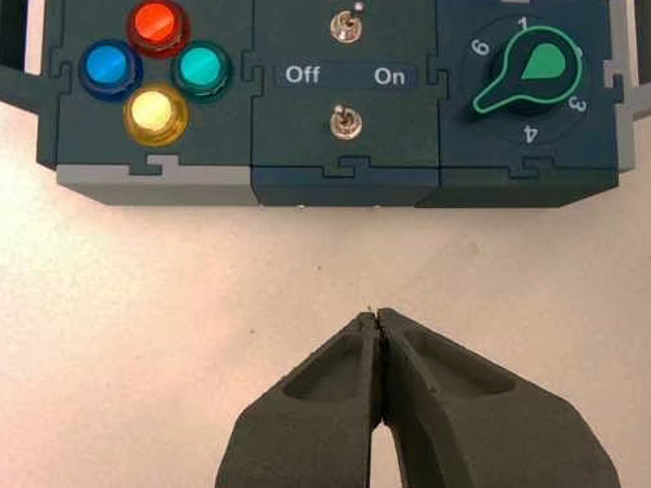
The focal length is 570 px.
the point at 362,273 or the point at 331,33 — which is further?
the point at 362,273

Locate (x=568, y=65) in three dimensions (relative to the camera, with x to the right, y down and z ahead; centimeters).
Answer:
(12.6, -9.3, 28.8)

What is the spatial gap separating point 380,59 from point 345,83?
0.079 feet

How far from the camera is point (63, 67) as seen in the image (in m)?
0.30

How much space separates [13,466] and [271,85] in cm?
29.0

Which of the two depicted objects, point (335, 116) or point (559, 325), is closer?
point (335, 116)

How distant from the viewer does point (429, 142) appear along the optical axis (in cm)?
30.3

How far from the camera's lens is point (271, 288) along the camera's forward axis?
1.240 feet

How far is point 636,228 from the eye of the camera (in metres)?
0.39

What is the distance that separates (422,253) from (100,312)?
0.710ft

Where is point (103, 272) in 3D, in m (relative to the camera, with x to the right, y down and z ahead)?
(-0.145, 0.019, 0.374)

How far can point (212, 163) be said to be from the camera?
0.30 meters

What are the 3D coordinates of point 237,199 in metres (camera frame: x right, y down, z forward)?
(-0.053, -0.027, 0.344)

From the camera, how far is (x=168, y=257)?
37.7cm

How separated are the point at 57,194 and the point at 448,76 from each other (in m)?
0.26

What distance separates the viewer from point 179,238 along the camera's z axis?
1.239 ft

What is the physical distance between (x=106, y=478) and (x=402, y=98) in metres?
0.30

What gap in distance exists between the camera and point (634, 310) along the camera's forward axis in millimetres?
387

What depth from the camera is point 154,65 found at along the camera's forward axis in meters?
0.30

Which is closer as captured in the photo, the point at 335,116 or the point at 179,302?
the point at 335,116

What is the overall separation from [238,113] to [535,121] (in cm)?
16.2
